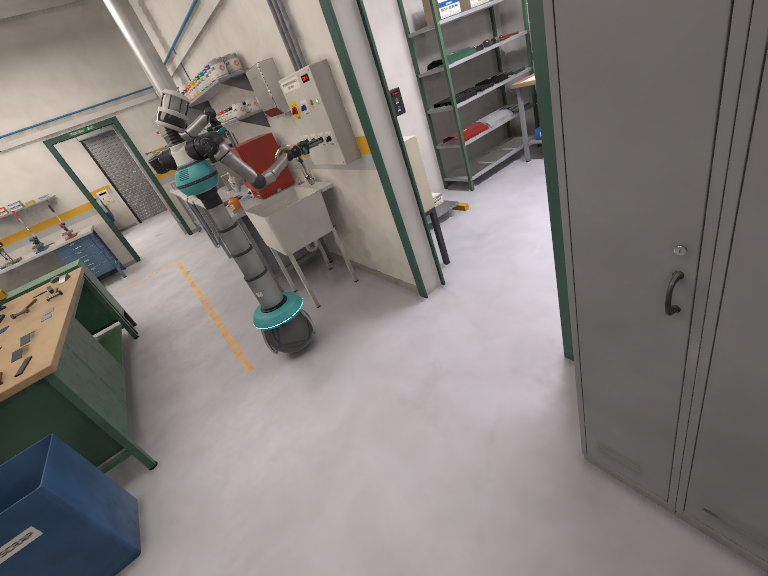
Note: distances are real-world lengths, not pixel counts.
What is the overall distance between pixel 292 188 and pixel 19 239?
5.33 metres

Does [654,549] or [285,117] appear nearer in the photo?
[654,549]

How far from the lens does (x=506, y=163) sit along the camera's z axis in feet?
14.69

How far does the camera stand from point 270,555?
1.52m

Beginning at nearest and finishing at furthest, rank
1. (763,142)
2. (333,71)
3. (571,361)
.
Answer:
(763,142) → (571,361) → (333,71)

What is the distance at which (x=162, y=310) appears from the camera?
4213 millimetres

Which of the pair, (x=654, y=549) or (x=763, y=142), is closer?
(x=763, y=142)

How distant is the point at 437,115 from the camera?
411.4 cm

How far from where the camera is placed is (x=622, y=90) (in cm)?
65.8

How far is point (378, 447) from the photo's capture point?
1778mm

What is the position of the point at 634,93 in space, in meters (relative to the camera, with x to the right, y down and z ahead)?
(0.441, -0.343, 0.646)

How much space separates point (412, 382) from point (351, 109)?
63.30 inches

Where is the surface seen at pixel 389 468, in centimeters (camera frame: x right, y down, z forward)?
(2.5, 82.1, 166.9)

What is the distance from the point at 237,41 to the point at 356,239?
174.1cm

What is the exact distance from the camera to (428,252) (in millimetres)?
2599

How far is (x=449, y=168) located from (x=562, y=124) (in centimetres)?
382.4

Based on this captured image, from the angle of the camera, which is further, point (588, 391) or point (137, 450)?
point (137, 450)

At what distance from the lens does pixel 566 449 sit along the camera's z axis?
1482 mm

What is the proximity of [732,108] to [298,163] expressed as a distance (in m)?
3.02

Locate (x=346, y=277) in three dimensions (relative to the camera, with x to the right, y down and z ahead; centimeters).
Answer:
(-34.5, -9.7, 337.5)

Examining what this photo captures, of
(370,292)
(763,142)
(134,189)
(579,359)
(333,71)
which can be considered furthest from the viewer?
(134,189)

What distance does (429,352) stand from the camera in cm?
220.4

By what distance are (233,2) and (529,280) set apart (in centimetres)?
276.8
